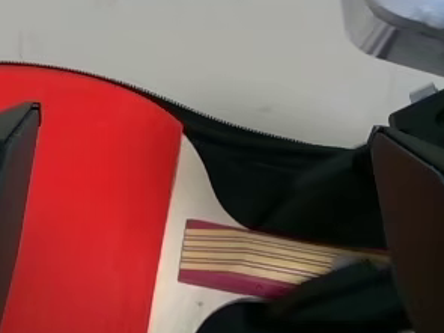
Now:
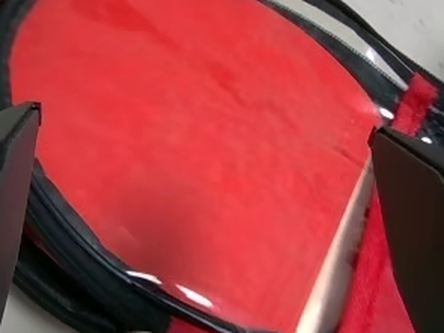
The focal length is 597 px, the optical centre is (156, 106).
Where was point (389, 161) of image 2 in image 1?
on the gripper
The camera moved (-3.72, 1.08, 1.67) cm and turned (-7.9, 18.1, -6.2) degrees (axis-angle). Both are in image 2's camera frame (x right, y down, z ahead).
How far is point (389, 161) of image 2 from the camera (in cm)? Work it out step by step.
Match in image 1: it moves with the camera, so can't triangulate
Estimated depth: about 12.0 cm
